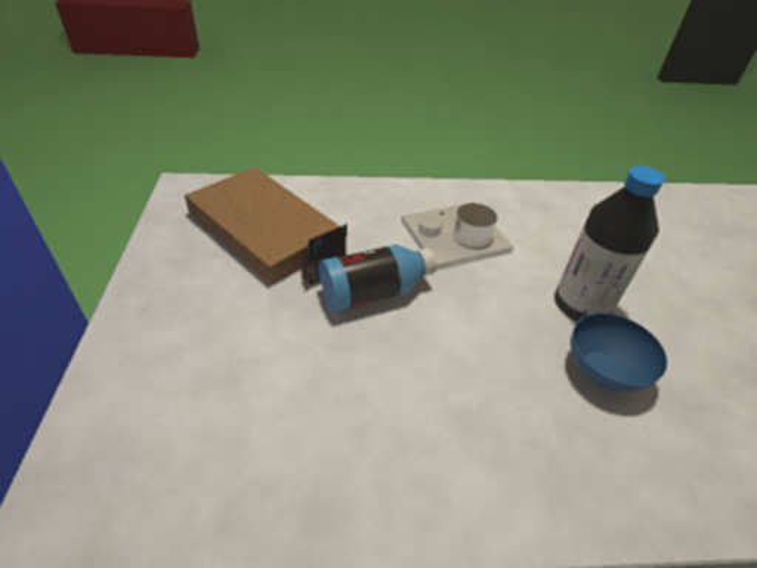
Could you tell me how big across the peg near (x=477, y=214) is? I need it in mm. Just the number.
50
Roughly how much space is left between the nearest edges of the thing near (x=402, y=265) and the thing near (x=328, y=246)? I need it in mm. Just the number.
8
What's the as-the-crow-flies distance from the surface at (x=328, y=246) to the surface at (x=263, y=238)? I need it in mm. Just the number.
82
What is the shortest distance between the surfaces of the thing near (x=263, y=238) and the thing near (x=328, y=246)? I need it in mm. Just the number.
6
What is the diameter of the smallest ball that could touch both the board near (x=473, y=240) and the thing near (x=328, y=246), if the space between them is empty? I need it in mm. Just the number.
98
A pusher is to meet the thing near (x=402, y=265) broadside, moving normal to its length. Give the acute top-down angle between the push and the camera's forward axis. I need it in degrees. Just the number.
23
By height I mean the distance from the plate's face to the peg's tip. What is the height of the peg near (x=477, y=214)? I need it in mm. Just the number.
31
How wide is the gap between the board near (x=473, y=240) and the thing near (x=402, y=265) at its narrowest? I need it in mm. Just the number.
17
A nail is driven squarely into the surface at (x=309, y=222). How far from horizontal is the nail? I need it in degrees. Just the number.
90
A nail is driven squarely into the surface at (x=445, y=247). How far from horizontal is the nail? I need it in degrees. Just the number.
90
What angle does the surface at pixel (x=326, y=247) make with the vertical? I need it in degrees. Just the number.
0
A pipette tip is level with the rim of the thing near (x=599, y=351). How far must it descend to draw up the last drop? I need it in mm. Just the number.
34
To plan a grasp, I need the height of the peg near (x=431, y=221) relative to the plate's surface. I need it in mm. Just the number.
13
